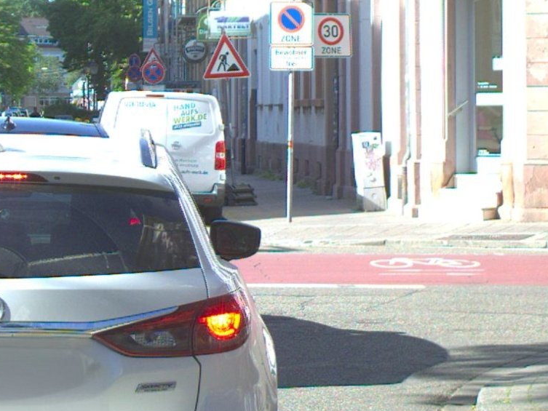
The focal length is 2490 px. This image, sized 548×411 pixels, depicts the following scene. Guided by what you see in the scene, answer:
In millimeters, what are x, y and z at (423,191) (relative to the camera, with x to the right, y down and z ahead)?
(2118, -194, 35524)

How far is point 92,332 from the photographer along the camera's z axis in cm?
719

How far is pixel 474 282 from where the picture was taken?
21.1 m

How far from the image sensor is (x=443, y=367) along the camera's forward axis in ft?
48.6

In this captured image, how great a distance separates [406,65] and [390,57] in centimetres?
194

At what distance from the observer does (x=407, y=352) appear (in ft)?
51.7

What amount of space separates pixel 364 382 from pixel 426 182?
19744mm

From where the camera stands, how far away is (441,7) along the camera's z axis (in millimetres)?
33053

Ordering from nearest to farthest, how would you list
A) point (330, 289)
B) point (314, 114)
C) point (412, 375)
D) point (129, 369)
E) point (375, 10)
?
point (129, 369) < point (412, 375) < point (330, 289) < point (375, 10) < point (314, 114)

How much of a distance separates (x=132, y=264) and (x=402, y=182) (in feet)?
95.0

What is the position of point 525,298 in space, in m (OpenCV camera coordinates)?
(1.95, 0.72, 19.62)

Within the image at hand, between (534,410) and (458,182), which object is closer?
(534,410)

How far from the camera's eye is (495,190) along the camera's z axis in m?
32.3

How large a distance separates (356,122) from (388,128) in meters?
5.87

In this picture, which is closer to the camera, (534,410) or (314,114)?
(534,410)

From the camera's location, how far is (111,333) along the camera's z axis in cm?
721

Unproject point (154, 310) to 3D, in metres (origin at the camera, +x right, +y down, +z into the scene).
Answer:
(-0.35, 0.31, 7.29)

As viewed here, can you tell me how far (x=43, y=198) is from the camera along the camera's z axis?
24.7 ft

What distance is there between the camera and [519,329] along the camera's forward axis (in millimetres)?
17228

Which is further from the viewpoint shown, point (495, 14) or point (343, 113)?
point (343, 113)

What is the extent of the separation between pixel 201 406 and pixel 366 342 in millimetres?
8990

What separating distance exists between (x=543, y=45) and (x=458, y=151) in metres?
2.08

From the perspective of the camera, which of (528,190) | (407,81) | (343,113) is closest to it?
(528,190)
